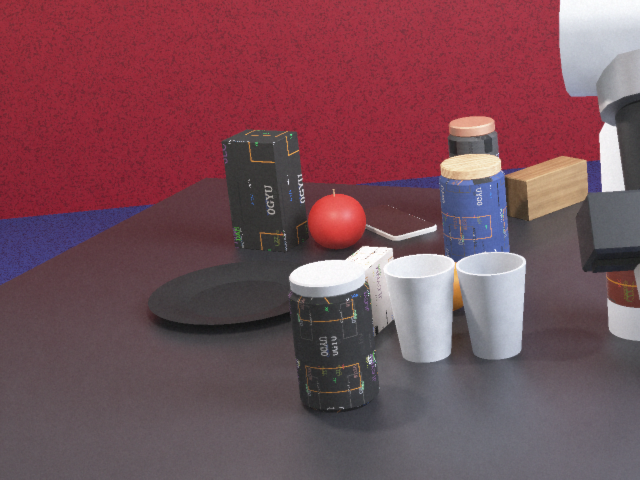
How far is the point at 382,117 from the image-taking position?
17.095 feet

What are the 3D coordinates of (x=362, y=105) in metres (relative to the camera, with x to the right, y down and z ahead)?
(0.148, -0.470, 5.198)

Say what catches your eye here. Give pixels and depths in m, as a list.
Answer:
- jar [473, 206]: 1.955 m
- phone [396, 223]: 2.178 m

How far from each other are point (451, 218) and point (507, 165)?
10.923 ft

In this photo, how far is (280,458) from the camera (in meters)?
1.499

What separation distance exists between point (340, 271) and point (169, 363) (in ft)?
0.993

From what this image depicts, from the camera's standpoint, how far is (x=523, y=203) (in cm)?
214.6

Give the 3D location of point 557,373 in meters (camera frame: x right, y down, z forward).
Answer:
(0.259, 0.146, 1.626)

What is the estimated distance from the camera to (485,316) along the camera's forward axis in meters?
1.661

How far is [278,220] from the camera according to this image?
211.8cm

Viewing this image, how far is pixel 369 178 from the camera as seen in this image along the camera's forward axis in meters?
5.279

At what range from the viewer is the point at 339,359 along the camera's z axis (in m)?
1.564

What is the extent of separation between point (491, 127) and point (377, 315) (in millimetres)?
445

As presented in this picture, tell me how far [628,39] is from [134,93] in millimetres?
4108

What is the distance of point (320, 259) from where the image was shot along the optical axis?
6.836ft

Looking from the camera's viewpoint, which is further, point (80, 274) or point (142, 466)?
point (80, 274)

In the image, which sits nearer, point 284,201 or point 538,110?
point 284,201
